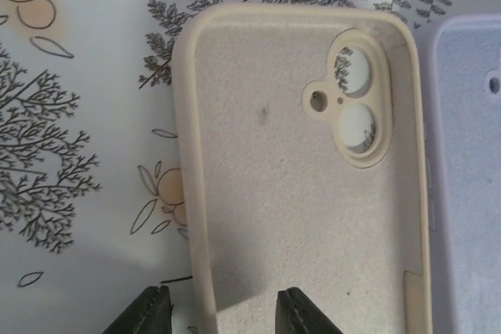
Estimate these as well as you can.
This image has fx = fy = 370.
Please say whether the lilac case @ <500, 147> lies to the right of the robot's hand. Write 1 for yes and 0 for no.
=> 1
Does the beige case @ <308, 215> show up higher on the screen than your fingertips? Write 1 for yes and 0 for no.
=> 1.
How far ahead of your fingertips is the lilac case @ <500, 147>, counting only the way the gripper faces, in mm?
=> The along-axis distance from the fingertips to the lilac case @ <500, 147> works out to 65 mm.
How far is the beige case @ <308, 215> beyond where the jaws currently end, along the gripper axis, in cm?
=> Projected onto the approach axis, the distance from the fingertips to the beige case @ <308, 215> comes to 2.7 cm.
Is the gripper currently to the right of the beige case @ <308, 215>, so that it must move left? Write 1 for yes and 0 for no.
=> 0
